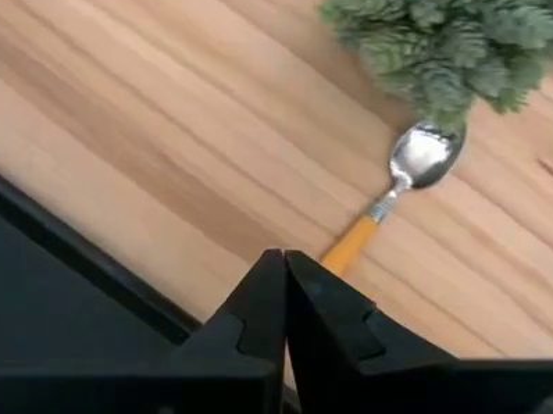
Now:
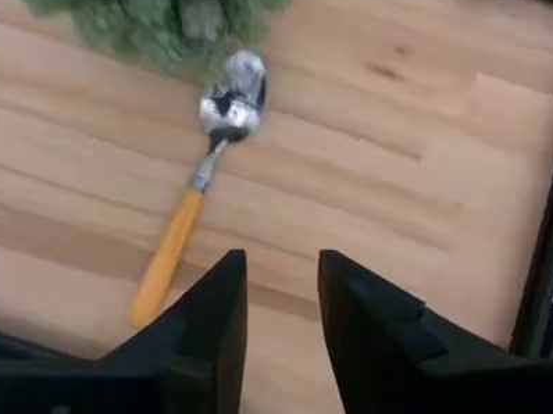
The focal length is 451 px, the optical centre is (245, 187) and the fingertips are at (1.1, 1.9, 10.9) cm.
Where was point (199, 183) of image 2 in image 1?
[376, 215]
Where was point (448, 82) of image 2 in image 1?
out of view
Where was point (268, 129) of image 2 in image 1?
[444, 188]
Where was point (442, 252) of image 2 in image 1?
out of view
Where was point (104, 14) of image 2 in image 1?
[414, 42]
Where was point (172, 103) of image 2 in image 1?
[367, 136]
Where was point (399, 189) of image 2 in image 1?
[541, 279]
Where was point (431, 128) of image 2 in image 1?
out of view
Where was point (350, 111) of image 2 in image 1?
[516, 196]
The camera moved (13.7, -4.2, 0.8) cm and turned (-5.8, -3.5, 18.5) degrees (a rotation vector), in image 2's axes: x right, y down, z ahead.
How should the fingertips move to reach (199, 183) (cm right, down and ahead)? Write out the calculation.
Match in image 1: (376, 215)
Lens distortion: small
With the camera's turn undone = (376, 215) rotated by (5.8, 3.5, -18.5) degrees = (401, 122)
Shift in x = 401 - 199 = 202 px
Pixels from centre = 401 - 245 = 156 px
Depth = (focal length · move right - pixels from centre · move ahead) / shift = (451 · 13.7 - 156 · 0.8) / 202 = (6178.7 - 124.8) / 202 = 6053.9 / 202 = 30.0 cm
Right of the camera = (x - centre x) · depth / focal length = (199 - 245) · 30.0 / 451 = -3.1 cm
Down from the camera = (y - centre y) · depth / focal length = (183 - 187) · 30.0 / 451 = -0.3 cm
Offset = (right, down, depth) - fingertips = (-3.1, -0.3, 30.0) - (1.1, 1.9, 10.9) = (-4.2, -2.2, 19.1) cm
Would the fingertips close on that exact spot? no
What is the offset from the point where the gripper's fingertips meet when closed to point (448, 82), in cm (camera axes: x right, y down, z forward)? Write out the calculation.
Match in image 1: out of view, so can't triangulate
Depth by eye ≈ 31.4 cm
Right of the camera = (x - centre x) · depth / focal length = (448 - 245) · 31.4 / 451 = 14.1 cm
Down from the camera = (y - centre y) · depth / focal length = (82 - 187) · 31.4 / 451 = -7.3 cm
Offset = (right, down, depth) - fingertips = (14.1, -7.3, 31.4) - (1.1, 1.9, 10.9) = (13.0, -9.2, 20.5) cm
Would the fingertips close on that exact spot? no
